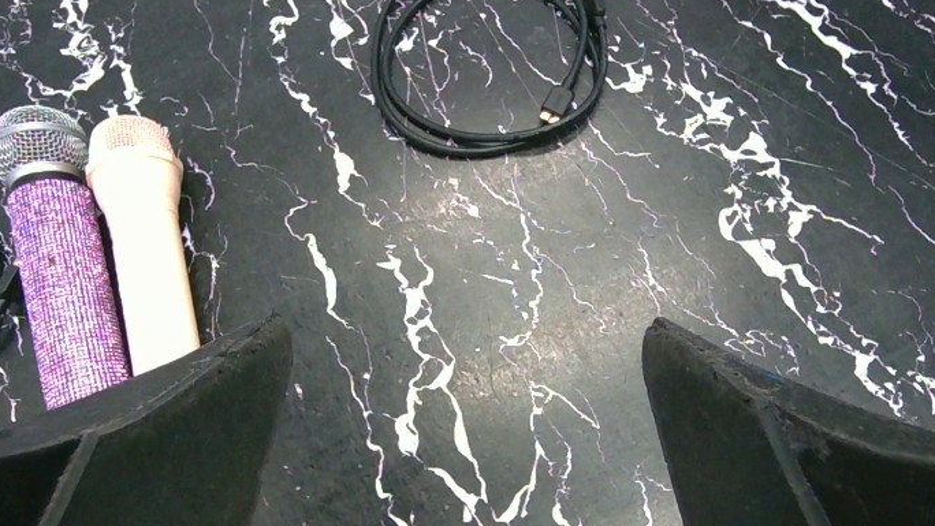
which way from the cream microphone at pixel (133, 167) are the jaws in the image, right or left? right
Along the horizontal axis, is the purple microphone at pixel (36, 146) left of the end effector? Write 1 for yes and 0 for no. 1
